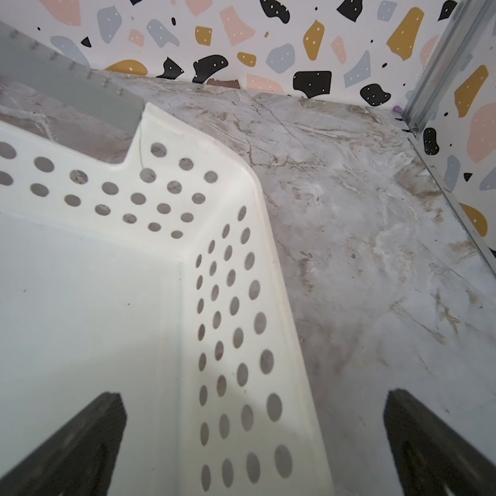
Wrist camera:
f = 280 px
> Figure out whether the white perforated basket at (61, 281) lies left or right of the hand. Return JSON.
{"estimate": "left"}
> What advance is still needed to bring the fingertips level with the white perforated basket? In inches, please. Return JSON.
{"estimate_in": 2.7}
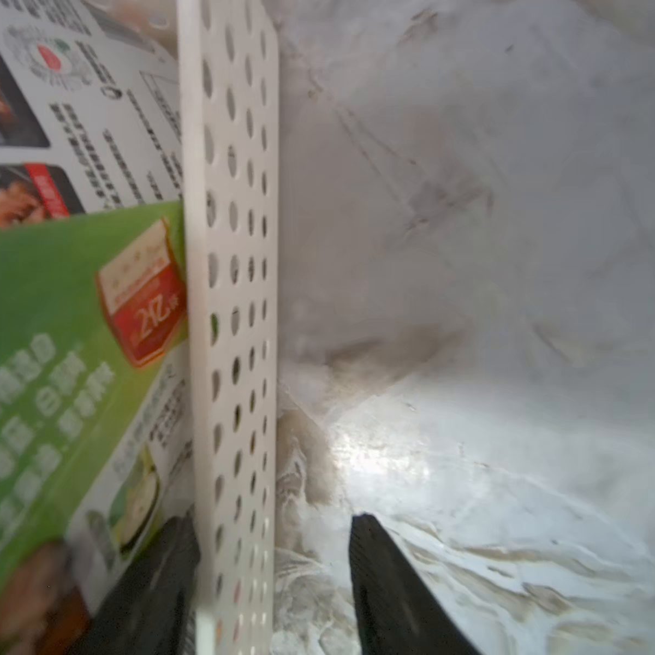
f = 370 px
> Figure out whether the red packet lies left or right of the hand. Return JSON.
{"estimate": "left"}
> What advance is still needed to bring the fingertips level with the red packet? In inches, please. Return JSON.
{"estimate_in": 0.4}
